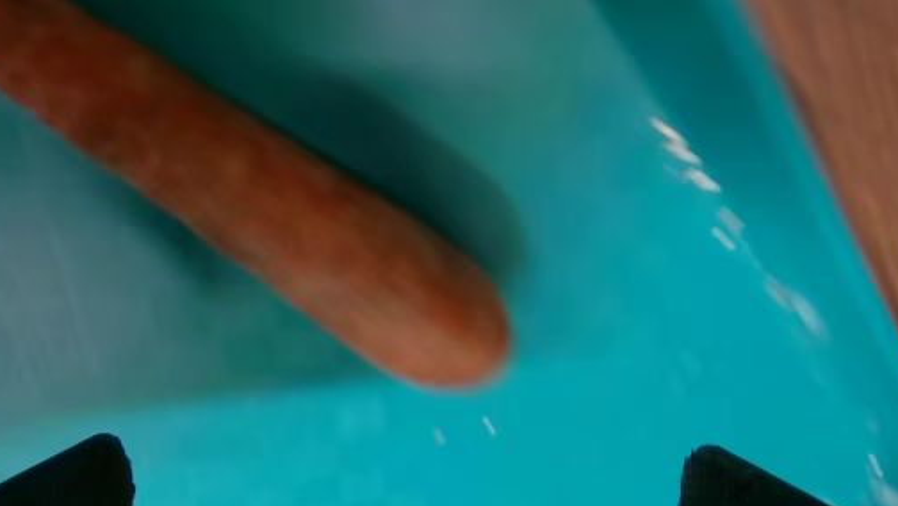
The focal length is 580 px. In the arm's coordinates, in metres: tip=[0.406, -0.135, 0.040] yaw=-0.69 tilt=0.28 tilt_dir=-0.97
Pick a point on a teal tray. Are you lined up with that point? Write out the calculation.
Teal tray: at (531, 81)
Where the gripper would land: (353, 321)
Offset right in the picture ≈ 0.037 m
Offset up in the picture ≈ 0.051 m
Picture right, in the arm's axes = (cos(yaw), sin(yaw)) = (cos(-0.69), sin(-0.69)) = (0.771, -0.637)
Picture up, in the arm's axes = (-sin(yaw), cos(yaw)) = (0.637, 0.771)
Move = offset right × picture right + offset up × picture up = 0.037 × (0.771, -0.637) + 0.051 × (0.637, 0.771) = (0.061, 0.016) m
New position = tip + move = (0.406, -0.135) + (0.061, 0.016) = (0.467, -0.119) m
Distance to move = √(0.061² + 0.016²) = 0.063 m
Lined up (within 0.02 m)? 0.063 ≥ 0.02, so no
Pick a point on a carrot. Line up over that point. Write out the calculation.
Carrot: at (364, 269)
Where the gripper would land: (353, 321)
Offset right in the picture ≈ -0.002 m
Offset up in the picture ≈ 0.029 m
Picture right, in the arm's axes = (cos(yaw), sin(yaw)) = (cos(-0.69), sin(-0.69)) = (0.771, -0.637)
Picture up, in the arm's axes = (-sin(yaw), cos(yaw)) = (0.637, 0.771)
Move = offset right × picture right + offset up × picture up = -0.002 × (0.771, -0.637) + 0.029 × (0.637, 0.771) = (0.017, 0.024) m
New position = tip + move = (0.406, -0.135) + (0.017, 0.024) = (0.423, -0.111) m
Distance to move = √(0.017² + 0.024²) = 0.029 m
Already lined up (within 0.02 m)? 0.029 ≥ 0.02, so no
